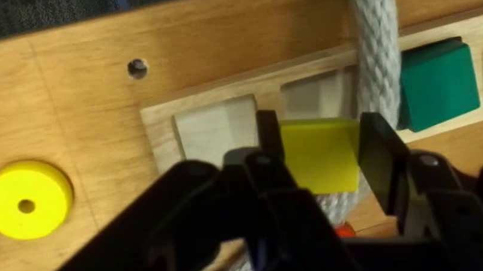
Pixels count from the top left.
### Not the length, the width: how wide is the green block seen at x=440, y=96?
35 mm

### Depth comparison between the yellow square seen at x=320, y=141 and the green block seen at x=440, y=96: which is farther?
The green block

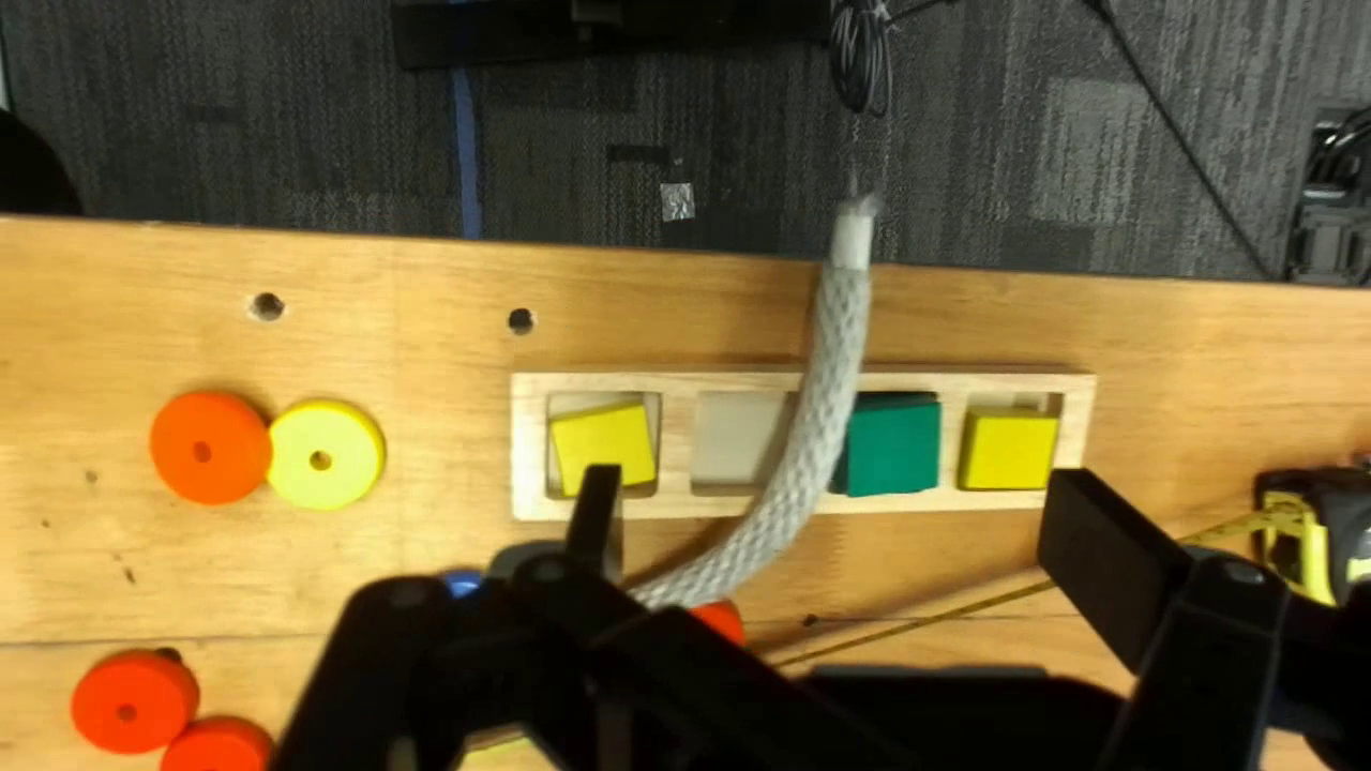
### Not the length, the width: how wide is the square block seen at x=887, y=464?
34 mm

